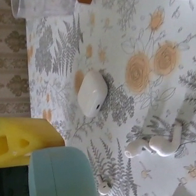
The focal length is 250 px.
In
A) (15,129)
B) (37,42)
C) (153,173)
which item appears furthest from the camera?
(37,42)

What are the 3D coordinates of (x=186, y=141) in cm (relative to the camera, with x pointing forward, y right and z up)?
(20.9, 7.2, -3.6)

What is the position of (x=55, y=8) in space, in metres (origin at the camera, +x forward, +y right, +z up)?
(0.389, -0.066, 0.138)

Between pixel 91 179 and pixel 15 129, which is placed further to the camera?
pixel 15 129

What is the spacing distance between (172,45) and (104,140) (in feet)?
0.514

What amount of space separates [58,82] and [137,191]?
278 mm

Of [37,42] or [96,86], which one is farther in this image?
[37,42]

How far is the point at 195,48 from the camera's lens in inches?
7.90

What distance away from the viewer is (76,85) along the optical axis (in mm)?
405

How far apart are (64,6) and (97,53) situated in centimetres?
11.1

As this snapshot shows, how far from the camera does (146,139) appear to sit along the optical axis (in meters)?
0.254

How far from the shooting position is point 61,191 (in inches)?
3.72

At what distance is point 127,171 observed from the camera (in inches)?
11.11

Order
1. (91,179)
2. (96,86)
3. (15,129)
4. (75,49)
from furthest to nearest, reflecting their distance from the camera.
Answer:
(75,49) > (96,86) > (15,129) > (91,179)

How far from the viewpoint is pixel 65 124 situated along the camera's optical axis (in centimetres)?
45.7

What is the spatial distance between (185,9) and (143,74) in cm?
7.1

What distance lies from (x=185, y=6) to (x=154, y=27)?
36mm

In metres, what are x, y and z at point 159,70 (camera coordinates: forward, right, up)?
(0.235, 0.056, 0.024)

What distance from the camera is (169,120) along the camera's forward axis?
0.225m

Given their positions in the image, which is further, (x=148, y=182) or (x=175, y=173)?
(x=148, y=182)

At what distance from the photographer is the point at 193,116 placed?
0.203 m

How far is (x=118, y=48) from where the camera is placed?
29.6cm

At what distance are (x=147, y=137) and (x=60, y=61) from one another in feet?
0.892
